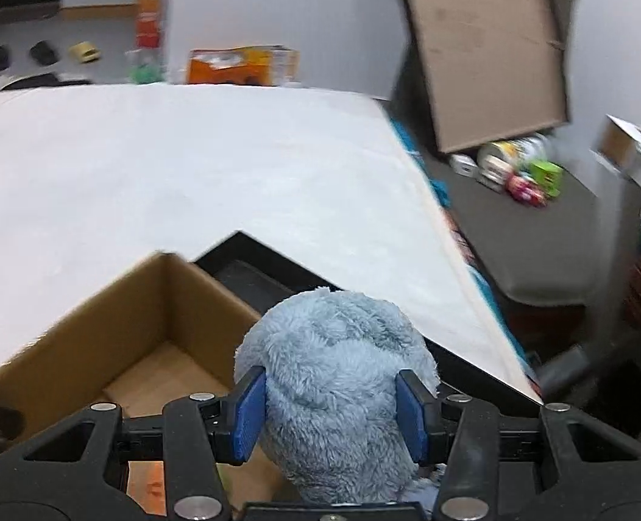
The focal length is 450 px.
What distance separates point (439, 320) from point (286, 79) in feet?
4.240

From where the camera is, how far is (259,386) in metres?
0.121

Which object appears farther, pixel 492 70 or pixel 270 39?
pixel 270 39

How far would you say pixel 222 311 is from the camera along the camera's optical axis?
0.271m

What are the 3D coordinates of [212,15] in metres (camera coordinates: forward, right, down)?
(1.354, -0.370, -0.836)

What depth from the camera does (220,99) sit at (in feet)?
2.168

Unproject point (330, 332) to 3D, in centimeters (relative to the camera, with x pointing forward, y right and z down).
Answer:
(13.5, 0.3, 2.2)

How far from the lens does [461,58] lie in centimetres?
68.4

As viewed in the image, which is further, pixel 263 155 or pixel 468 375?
pixel 263 155

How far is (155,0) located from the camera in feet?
5.713

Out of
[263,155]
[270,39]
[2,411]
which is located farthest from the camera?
[270,39]

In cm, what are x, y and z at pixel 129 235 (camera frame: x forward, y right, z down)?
(42.2, -19.0, -2.5)

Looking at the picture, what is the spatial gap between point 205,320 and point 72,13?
2.709 metres

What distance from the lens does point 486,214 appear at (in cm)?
63.1

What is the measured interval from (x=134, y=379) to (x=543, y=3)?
923 millimetres

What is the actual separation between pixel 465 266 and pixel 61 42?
2.249m

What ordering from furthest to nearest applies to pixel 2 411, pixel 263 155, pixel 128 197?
1. pixel 263 155
2. pixel 128 197
3. pixel 2 411

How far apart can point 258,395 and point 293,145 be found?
0.514 m

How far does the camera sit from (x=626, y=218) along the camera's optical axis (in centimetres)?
36.0

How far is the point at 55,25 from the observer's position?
1.972 m

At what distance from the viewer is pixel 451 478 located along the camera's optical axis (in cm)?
6.4

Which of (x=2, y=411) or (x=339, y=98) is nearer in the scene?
(x=2, y=411)

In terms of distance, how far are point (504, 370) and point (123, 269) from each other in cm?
35.7
